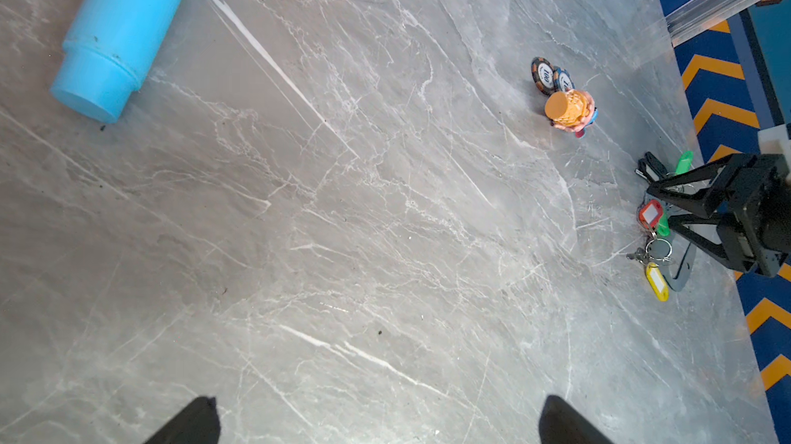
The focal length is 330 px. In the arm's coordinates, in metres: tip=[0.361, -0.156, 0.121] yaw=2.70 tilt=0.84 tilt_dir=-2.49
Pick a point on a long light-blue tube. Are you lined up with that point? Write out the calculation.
Long light-blue tube: at (131, 20)
Going straight down, the gripper lands at: (286, 369)
Error right in the image ≈ -0.089 m
Error up in the image ≈ 0.151 m
Image right, in the arm's axes = (cos(yaw), sin(yaw)) = (cos(2.70), sin(2.70)) = (-0.904, 0.427)
Image up, in the arm's axes = (-sin(yaw), cos(yaw)) = (-0.427, -0.904)
Move = error right · image right + error up · image up = -0.089 · (-0.904, 0.427) + 0.151 · (-0.427, -0.904) = (0.016, -0.175) m
Target = tip + move = (0.361, -0.156) + (0.016, -0.175) = (0.377, -0.331) m
Length of the move = √(0.016² + (-0.175)²) = 0.176 m
Lined up (within 0.02 m)? 0.176 ≥ 0.02, so no
